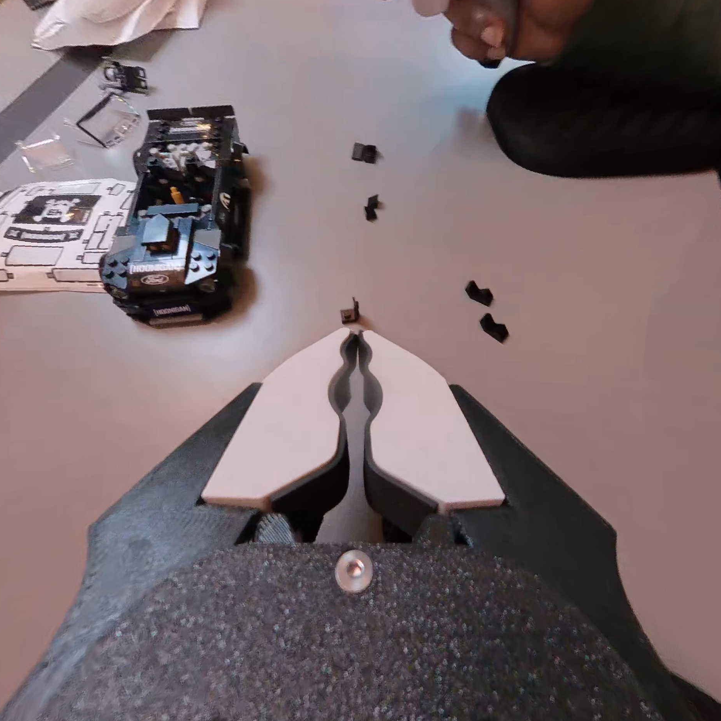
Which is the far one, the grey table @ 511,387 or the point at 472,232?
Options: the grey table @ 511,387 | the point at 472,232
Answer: the point at 472,232
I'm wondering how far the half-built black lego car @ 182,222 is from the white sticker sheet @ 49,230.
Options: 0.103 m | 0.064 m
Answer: 0.103 m
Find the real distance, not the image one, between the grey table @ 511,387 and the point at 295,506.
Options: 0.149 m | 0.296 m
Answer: 0.149 m
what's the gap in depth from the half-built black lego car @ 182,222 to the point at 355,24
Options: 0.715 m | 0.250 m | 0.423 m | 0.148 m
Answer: 0.148 m
